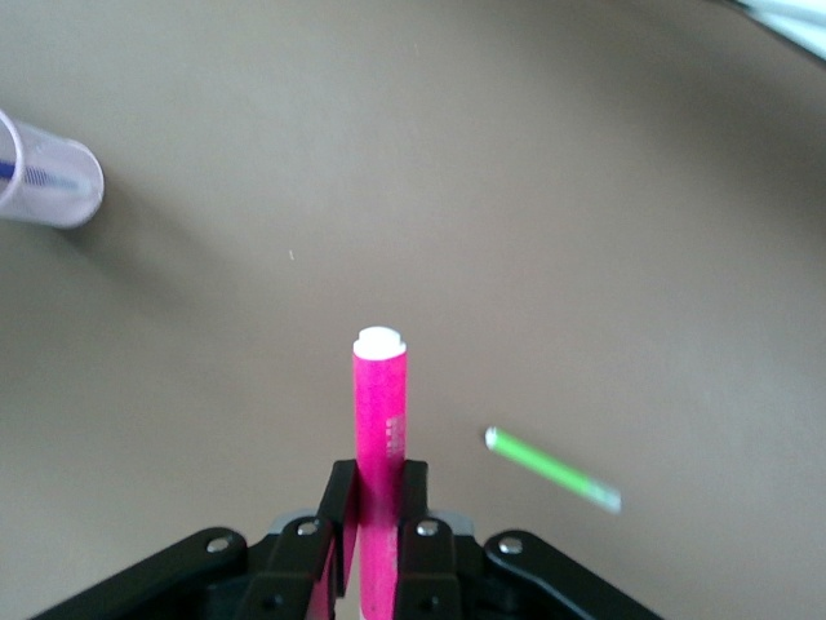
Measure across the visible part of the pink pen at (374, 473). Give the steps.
Real size ≈ 1.2 cm
Edges: (359, 473), (400, 473)
Size in pixels = 400 − 359 = 41 px
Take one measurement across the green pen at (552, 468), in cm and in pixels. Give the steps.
Real size ≈ 14.1 cm
Edges: (485, 434), (622, 505)
Size in pixels = √((622 − 485)² + (505 − 434)²) = 154 px
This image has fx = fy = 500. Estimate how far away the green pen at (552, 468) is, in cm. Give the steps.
Distance from the camera = focal length × real size ÷ size in pixels = 500 × 14.1 ÷ 154 = 45.8 cm
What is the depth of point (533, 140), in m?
0.45
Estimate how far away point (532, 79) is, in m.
0.45
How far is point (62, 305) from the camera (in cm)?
48.0
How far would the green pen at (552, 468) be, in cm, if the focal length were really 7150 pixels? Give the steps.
Distance from the camera = focal length × real size ÷ size in pixels = 7150 × 14.1 ÷ 154 = 654.6 cm
